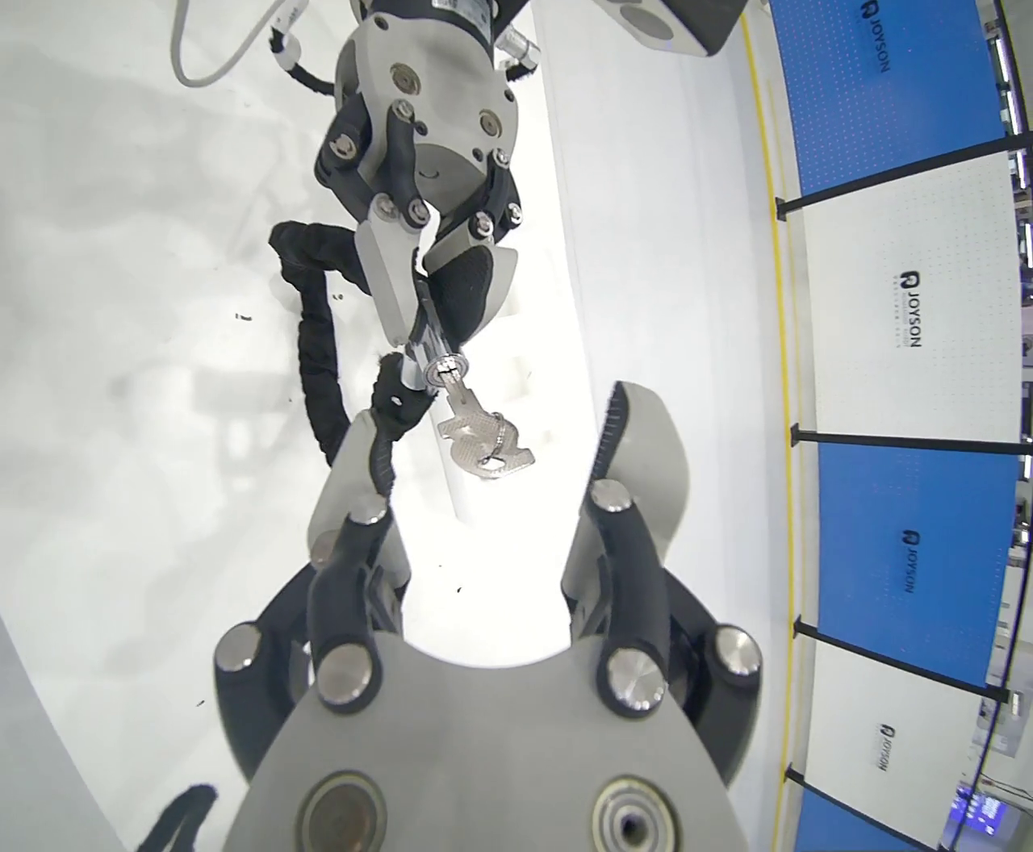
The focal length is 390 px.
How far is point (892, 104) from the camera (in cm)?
184.0
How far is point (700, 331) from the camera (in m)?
1.823
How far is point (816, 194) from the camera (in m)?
2.278
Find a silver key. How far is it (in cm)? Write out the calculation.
Position in the image: (486, 451)
Opposite edges: (451, 455), (491, 413)
Span in pixels = √((491 − 451)² + (455 − 413)²) = 58 px
True span ≈ 2.0 cm
Distance from the camera = focal length × true span ÷ span in pixels = 390 × 2.0 ÷ 58 = 13.4 cm
